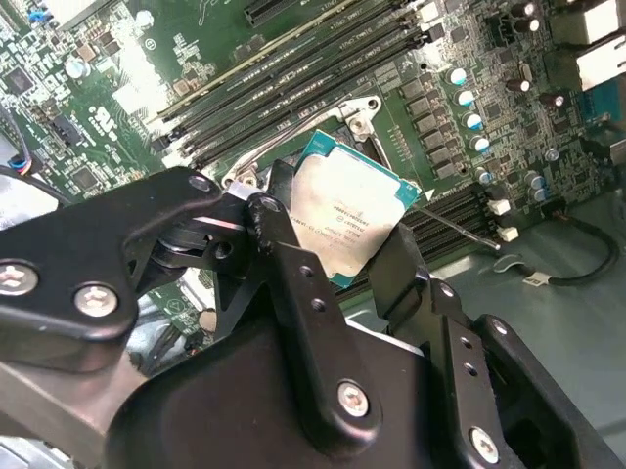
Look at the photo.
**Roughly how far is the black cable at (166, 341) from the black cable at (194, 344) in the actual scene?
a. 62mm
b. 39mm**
b

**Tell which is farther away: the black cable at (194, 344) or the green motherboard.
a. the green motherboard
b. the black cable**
b

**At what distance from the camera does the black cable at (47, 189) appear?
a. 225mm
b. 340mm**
a

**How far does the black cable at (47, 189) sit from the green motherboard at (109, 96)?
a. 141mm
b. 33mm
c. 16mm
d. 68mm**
d

